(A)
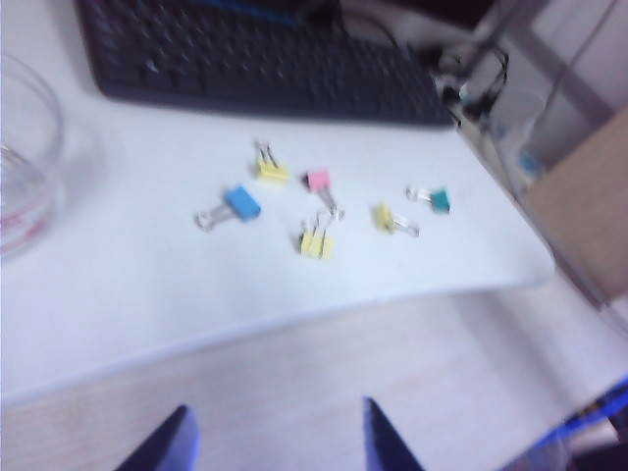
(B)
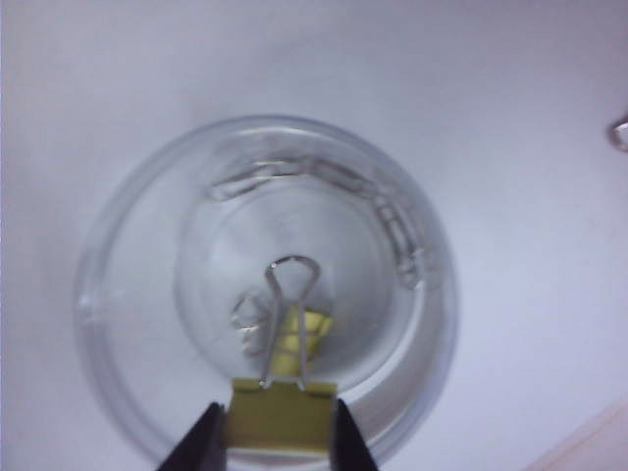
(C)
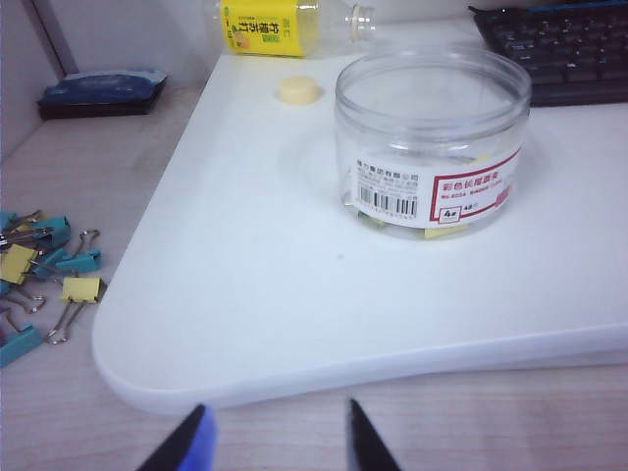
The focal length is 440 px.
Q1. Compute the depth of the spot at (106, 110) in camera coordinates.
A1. 0.477 m, roughly.

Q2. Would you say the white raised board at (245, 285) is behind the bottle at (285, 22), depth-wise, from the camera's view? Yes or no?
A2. No.

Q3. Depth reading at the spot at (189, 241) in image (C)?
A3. 0.250 m or so.

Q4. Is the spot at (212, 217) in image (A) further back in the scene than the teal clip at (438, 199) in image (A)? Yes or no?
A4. No.

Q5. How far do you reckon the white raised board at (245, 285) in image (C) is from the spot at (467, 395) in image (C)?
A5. About 0.124 m, straight-line.

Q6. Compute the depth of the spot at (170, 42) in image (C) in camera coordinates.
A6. Roughly 0.507 m from the viewpoint.

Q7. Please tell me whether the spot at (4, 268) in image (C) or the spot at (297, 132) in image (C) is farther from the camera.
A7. The spot at (297, 132) in image (C), I'd say.

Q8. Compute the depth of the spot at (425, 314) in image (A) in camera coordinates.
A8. Close to 0.447 m.

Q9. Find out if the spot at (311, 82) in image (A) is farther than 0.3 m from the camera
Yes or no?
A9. Yes.

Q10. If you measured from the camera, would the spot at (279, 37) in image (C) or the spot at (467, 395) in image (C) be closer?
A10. The spot at (467, 395) in image (C) is closer to the camera.

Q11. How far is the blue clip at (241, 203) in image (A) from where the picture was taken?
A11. Roughly 0.324 m.

